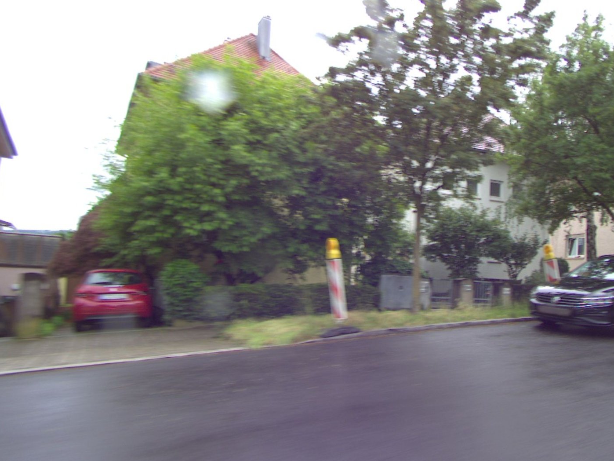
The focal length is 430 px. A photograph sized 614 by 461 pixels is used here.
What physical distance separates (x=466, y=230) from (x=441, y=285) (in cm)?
462

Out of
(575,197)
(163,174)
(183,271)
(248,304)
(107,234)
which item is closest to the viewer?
(163,174)

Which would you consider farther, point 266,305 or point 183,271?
point 266,305

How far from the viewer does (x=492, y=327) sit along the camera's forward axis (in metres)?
8.25

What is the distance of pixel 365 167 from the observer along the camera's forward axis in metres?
10.9

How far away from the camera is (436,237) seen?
17808mm

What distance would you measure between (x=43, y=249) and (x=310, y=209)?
1283 cm

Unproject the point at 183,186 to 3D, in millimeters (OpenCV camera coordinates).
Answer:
(-2891, -997, 10529)

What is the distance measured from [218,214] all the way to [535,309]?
715 centimetres

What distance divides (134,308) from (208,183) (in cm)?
331

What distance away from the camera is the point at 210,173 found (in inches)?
411

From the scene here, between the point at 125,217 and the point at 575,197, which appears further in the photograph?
the point at 575,197

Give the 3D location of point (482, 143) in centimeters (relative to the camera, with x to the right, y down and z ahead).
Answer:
(378, -179, 911)

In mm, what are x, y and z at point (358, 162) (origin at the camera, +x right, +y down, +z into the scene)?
(1348, -1667, 11122)

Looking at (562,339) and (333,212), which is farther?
(333,212)

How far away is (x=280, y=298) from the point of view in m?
11.6

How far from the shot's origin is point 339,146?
10473 mm

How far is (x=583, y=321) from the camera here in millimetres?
7496

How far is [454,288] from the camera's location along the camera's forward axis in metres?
14.2

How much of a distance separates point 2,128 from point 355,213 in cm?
1567

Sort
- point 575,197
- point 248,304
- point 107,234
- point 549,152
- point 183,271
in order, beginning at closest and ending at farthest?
point 183,271 → point 248,304 → point 549,152 → point 107,234 → point 575,197

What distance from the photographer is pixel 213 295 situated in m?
10.9

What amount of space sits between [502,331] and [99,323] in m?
10.3
